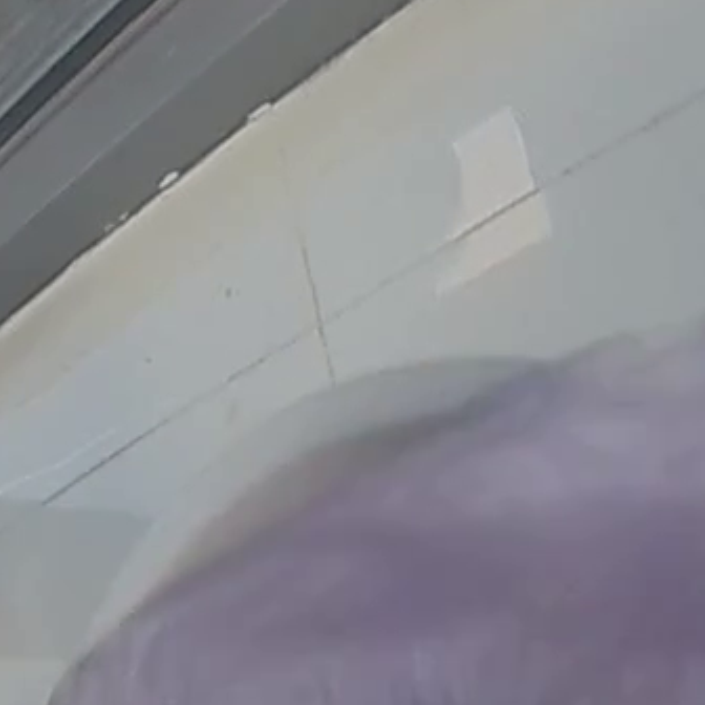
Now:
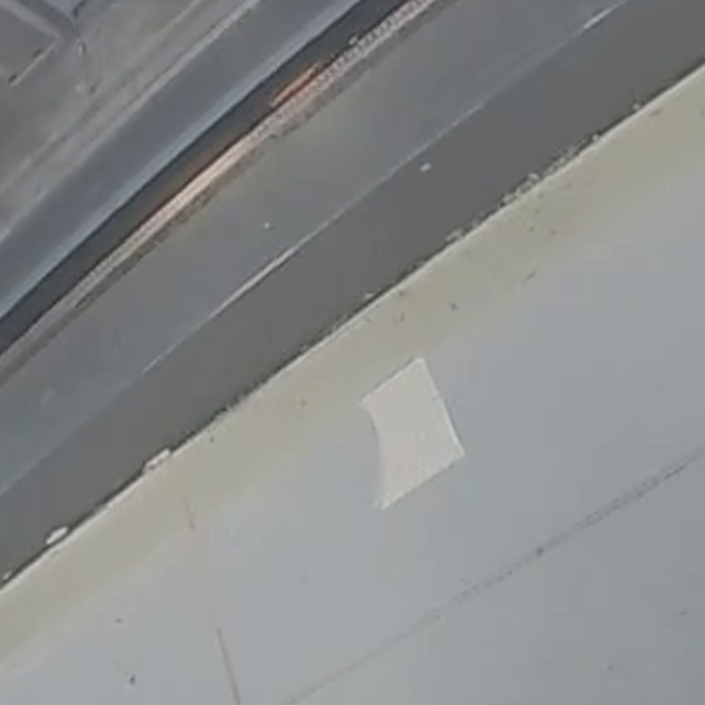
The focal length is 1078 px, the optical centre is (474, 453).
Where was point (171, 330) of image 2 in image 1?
out of view
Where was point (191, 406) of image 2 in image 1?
[291, 67]
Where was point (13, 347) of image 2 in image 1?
[136, 17]
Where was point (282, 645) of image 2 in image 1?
[359, 261]
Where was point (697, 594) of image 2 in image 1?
out of view
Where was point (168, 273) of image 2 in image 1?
out of view
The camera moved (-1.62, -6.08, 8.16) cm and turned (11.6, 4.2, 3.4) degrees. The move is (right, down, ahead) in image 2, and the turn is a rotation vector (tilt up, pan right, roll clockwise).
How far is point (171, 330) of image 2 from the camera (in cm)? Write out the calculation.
In image 1: out of view, so can't triangulate
Depth by eye ≈ 46.1 cm
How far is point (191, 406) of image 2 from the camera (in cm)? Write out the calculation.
In image 1: (291, 67)
Lens distortion: too large to triangulate
Depth by eye ≈ 47.6 cm
